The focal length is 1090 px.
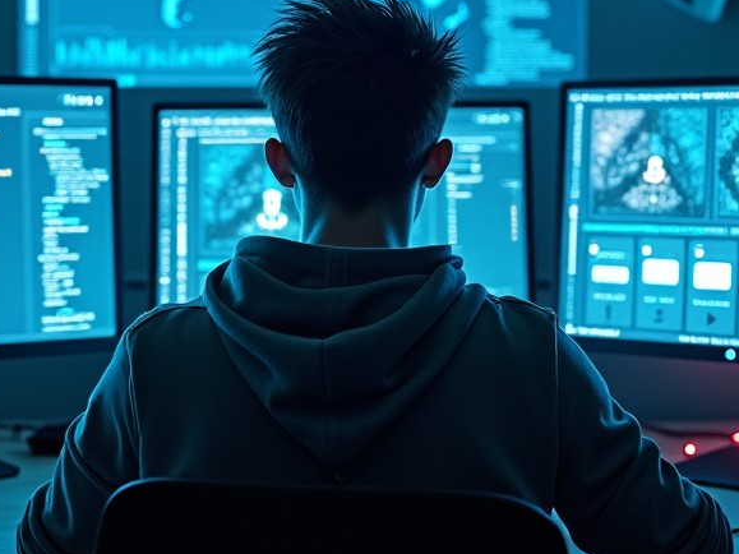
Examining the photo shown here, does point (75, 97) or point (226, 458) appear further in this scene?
point (75, 97)

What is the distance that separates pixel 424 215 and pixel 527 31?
1.50 ft

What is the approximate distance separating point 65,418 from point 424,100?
128 centimetres

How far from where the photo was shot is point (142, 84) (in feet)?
6.71

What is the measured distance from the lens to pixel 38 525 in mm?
1166

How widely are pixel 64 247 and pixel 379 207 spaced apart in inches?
33.0

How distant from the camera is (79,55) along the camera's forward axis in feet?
6.68

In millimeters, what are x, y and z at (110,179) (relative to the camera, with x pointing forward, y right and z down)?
(1776, -426, -160)

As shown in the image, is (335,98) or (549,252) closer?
(335,98)

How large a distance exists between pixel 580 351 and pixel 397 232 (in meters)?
0.22

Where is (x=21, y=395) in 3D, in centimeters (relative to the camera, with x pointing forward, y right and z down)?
(212, -68, 23)

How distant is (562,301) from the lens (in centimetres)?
183

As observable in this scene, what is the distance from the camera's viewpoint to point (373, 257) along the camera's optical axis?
3.30ft

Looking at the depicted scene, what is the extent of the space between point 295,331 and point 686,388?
53.1 inches

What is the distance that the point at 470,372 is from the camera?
3.32 feet

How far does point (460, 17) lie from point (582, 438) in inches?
46.8

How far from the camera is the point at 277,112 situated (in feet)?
3.64

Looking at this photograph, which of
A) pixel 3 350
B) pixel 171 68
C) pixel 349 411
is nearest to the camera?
pixel 349 411

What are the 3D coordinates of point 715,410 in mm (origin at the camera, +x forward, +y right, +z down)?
(2155, 667, 256)

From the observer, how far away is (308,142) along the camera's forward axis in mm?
1078

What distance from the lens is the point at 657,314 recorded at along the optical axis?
1.77 m

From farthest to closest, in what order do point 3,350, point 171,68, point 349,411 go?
point 171,68
point 3,350
point 349,411

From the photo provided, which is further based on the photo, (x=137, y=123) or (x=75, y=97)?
(x=137, y=123)
